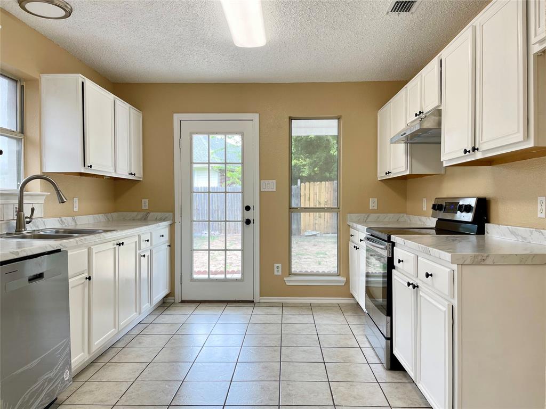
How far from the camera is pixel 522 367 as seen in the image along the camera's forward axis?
147 centimetres

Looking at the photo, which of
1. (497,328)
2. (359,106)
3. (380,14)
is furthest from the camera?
(359,106)

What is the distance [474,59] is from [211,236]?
9.68 ft

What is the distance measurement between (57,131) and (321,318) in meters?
2.86

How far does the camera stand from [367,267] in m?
2.88

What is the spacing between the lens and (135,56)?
3.12 m

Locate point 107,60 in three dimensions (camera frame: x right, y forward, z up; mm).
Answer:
(-1589, 3236, 1380)

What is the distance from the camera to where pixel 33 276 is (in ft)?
5.60

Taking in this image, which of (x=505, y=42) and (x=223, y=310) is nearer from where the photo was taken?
(x=505, y=42)

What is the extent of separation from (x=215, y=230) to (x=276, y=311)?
112cm

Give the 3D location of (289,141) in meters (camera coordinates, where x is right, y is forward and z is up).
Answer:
(0.19, 3.87, 0.72)

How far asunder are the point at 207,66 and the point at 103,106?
106 centimetres

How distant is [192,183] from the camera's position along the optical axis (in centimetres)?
387

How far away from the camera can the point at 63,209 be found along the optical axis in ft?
9.67

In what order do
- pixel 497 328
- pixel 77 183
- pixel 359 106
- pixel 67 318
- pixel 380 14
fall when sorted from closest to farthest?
pixel 497 328, pixel 67 318, pixel 380 14, pixel 77 183, pixel 359 106

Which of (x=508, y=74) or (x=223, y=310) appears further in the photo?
(x=223, y=310)

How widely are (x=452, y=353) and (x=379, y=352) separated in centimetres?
103

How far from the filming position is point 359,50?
9.87 feet

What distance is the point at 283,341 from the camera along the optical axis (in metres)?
2.78

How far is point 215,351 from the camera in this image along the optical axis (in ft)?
8.52

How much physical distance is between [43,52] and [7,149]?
2.79 feet

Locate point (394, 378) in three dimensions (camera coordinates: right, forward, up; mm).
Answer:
(792, 2201, -1137)

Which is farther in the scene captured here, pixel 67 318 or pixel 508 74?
pixel 67 318
